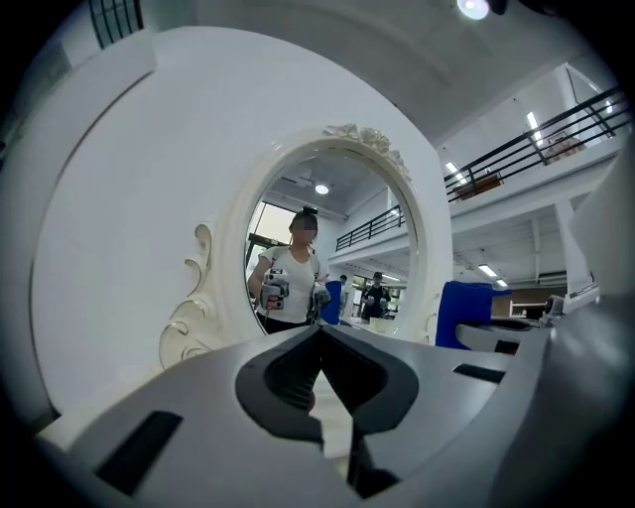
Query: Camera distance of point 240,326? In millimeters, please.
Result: 210 mm
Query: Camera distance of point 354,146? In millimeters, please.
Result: 366 mm
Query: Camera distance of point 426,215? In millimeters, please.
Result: 396 mm
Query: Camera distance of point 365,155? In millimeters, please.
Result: 392 mm
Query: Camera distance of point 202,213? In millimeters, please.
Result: 223 mm
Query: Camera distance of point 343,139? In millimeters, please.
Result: 341 mm
